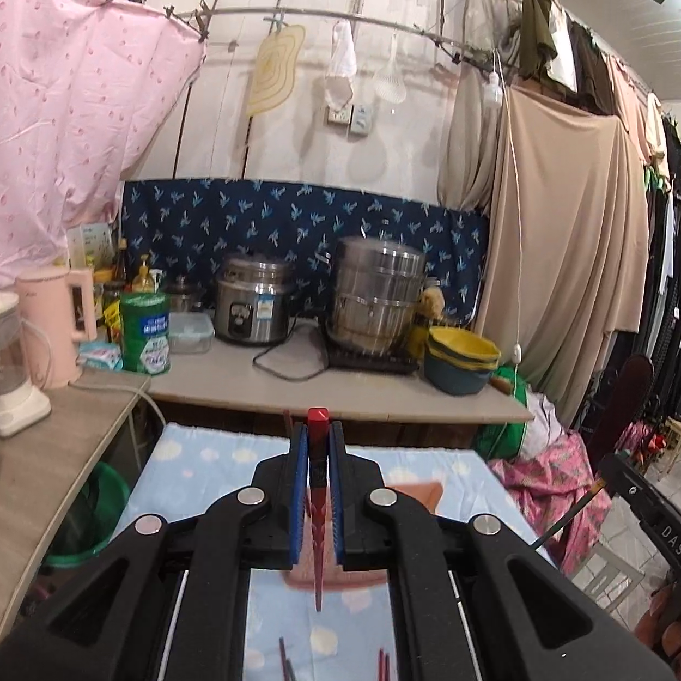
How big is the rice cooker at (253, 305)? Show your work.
Actual size ≈ 26.4 cm
Endpoints: (250, 343), (257, 255)
Size in pixels = sqrt((257 - 250)^2 + (343 - 255)^2) = 88 px
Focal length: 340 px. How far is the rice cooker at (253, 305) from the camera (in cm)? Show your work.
Depth = focal length * actual size / size in pixels = 340 * 26.4 / 88 = 102.0 cm
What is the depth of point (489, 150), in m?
1.029
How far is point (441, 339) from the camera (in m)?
0.974
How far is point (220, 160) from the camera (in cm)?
113.7
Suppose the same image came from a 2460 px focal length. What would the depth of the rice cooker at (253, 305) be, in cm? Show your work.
Depth = focal length * actual size / size in pixels = 2460 * 26.4 / 88 = 738.0 cm
